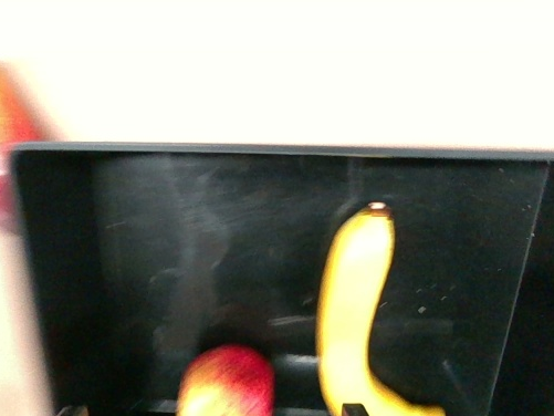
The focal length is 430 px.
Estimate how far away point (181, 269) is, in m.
0.320
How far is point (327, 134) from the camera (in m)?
0.280
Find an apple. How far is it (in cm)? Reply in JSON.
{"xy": [225, 405], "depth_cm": 28.9}
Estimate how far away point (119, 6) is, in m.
0.262
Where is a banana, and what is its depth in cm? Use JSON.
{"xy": [361, 325], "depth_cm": 28.9}
